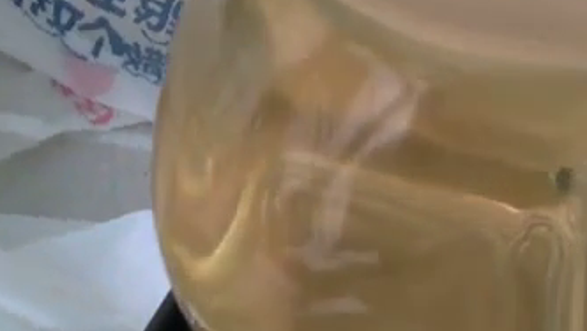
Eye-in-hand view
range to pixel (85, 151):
11 inches
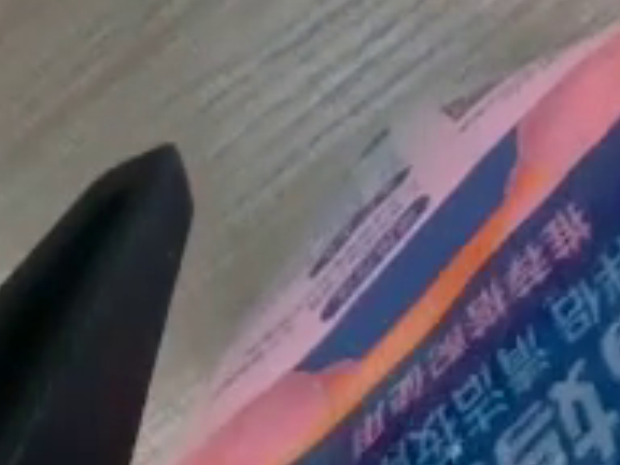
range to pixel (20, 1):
10 inches
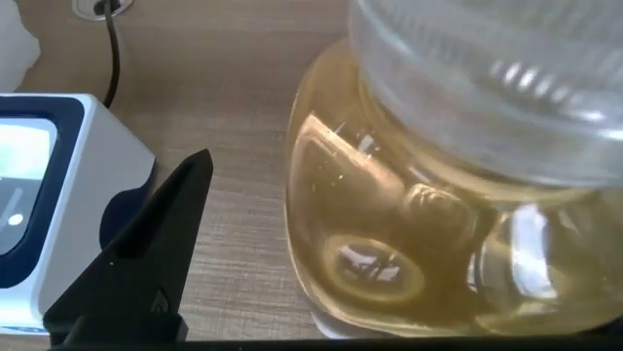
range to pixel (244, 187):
8 inches
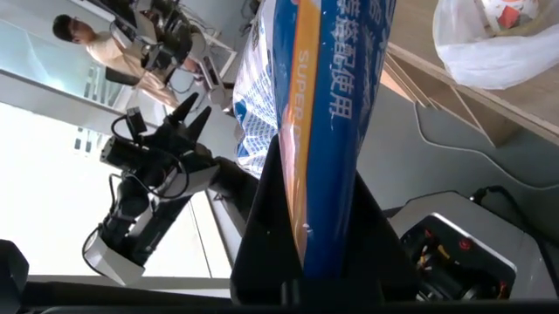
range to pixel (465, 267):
31 inches
